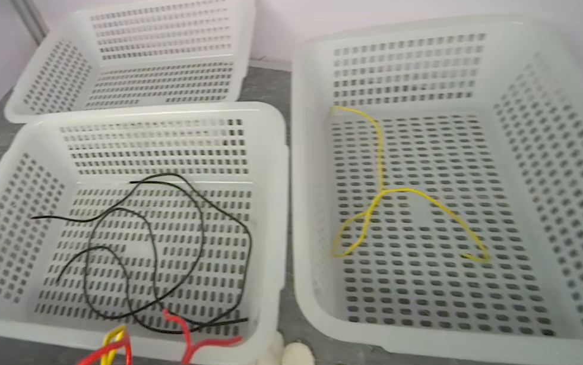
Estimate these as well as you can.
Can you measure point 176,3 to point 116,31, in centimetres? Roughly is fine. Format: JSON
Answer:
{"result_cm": 13}
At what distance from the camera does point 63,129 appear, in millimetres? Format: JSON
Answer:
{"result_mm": 469}
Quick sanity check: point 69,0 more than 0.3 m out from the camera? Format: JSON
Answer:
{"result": true}
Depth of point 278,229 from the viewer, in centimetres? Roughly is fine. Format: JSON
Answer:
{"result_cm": 37}
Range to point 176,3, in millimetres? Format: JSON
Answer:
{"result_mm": 617}
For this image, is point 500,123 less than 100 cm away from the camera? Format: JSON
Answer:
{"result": true}
